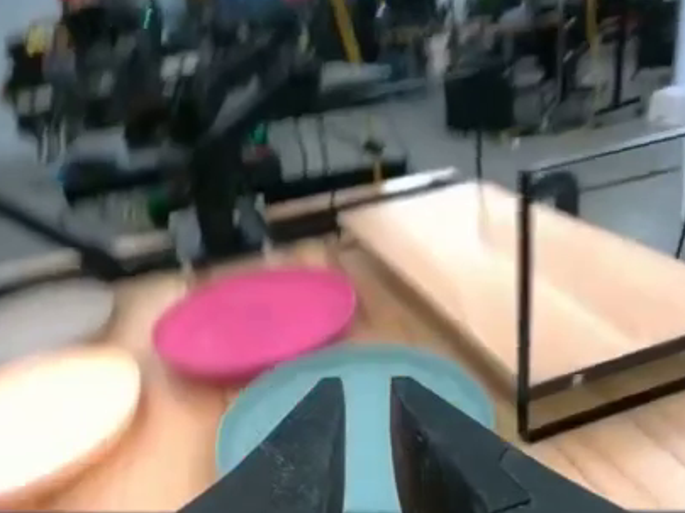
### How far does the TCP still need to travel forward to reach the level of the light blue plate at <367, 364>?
0.320 m

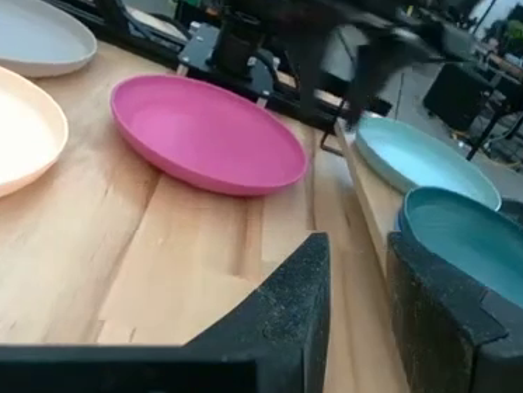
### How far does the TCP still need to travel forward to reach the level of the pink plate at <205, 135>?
0.358 m

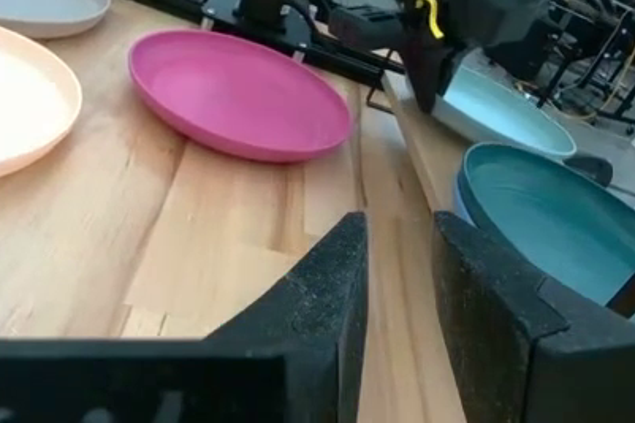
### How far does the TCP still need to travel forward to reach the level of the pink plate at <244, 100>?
0.360 m

